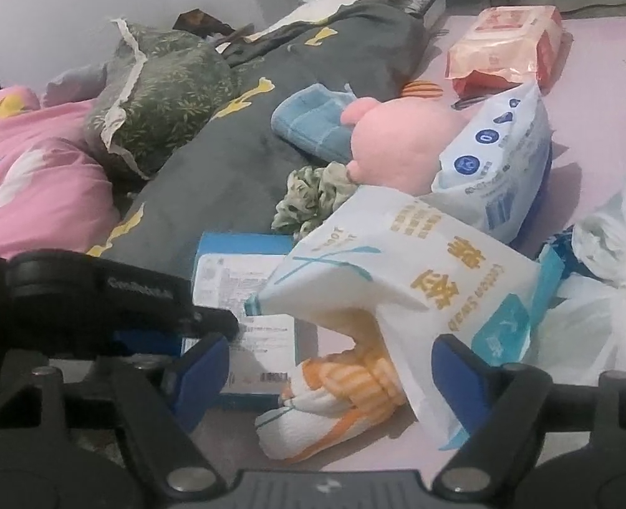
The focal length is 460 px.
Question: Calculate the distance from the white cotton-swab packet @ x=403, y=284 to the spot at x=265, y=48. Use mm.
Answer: 795 millimeters

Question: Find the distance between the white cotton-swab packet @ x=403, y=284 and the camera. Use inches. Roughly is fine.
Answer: 7 inches

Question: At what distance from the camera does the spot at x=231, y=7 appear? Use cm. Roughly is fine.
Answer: 252 centimeters

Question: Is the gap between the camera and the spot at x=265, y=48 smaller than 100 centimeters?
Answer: Yes

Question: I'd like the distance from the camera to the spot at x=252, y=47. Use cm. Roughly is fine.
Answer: 87 centimeters

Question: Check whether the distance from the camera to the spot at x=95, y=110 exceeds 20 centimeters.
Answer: Yes

